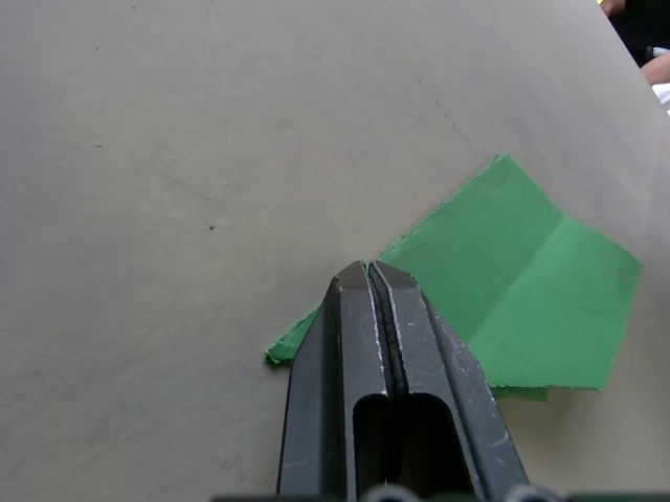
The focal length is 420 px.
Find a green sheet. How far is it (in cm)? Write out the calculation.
Location: (529, 284)
Endpoints: (453, 196), (607, 374)
Span in pixels = √((607 − 453)² + (374 − 196)²) = 235 px
Physical span ≈ 7.1 cm
Depth = focal length × physical span ÷ span in pixels = 420 × 7.1 ÷ 235 = 12.7 cm
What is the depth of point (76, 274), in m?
0.072
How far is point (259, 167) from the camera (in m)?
0.102
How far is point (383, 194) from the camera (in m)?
0.124
